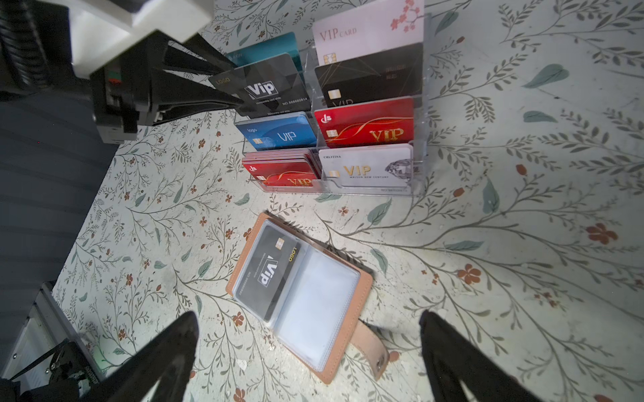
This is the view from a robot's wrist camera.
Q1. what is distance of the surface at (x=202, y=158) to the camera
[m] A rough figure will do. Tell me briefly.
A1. 0.39 metres or so.

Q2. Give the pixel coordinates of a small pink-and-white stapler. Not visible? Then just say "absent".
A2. absent

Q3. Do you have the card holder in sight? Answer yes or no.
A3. yes

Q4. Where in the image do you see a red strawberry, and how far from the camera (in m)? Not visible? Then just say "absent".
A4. absent

